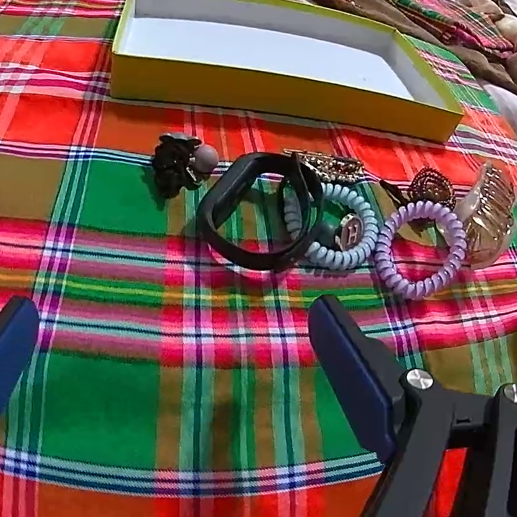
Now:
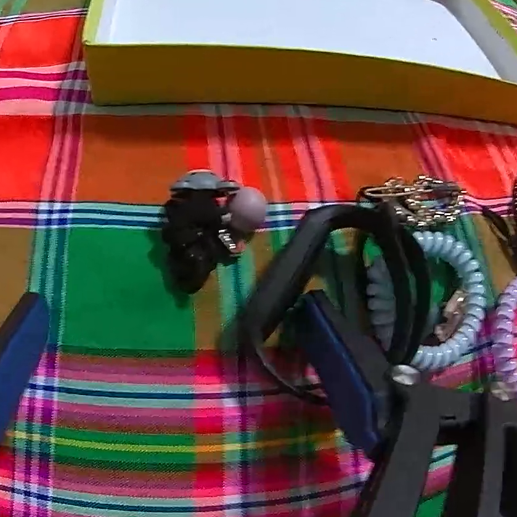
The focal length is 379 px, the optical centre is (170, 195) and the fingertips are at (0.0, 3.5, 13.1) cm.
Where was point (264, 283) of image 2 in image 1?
[212, 188]
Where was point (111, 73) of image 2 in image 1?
[127, 75]
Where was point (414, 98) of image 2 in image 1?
[334, 112]
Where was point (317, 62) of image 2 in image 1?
[260, 79]
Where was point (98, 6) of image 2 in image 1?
[120, 35]
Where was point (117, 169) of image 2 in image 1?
[124, 133]
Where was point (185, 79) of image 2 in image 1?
[173, 84]
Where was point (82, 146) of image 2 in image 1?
[101, 118]
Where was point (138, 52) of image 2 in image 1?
[142, 61]
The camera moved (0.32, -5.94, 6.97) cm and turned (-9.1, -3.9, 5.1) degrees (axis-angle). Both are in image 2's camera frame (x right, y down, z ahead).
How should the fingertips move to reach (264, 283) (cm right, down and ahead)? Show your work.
Same point in image 1: (212, 188)
Lens distortion: small
Corrected for the turn = (212, 188) rotated by (9.1, 3.9, -5.1) degrees = (236, 122)
Shift in y = 122 - 283 = -161 px
Pixels from centre = 122 - 195 = -73 px
Depth = (focal length * move down - pixels from centre * move ahead) / shift = (379 * (-5.94) - (-73) * 6.97) / (-161) = (-2251.26 - (-508.81)) / (-161) = -1742.45 / (-161) = 10.8 cm
Right of the camera: about 2.8 cm
Down from the camera: about 2.6 cm
From the fingertips = (right, down, depth) - fingertips = (2.8, 2.6, 10.8) - (0.0, 3.5, 13.1) = (2.8, -0.9, -2.3) cm
Between the fingers? maybe
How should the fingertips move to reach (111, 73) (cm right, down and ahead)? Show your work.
Same point in image 1: (127, 75)
Lens distortion: small
Corrected for the turn = (127, 75) rotated by (9.1, 3.9, -5.1) degrees = (137, 9)
Shift in y = 9 - 73 = -64 px
Pixels from centre = 9 - 195 = -186 px
Depth = (focal length * move down - pixels from centre * move ahead) / shift = (379 * (-5.94) - (-186) * 6.97) / (-64) = (-2251.26 - (-1296.42)) / (-64) = -954.84 / (-64) = 14.9 cm
Right of the camera: about -2.4 cm
Down from the camera: about -5.0 cm
From the fingertips = (right, down, depth) - fingertips = (-2.4, -5.0, 14.9) - (0.0, 3.5, 13.1) = (-2.4, -8.5, 1.8) cm
Between the fingers? no
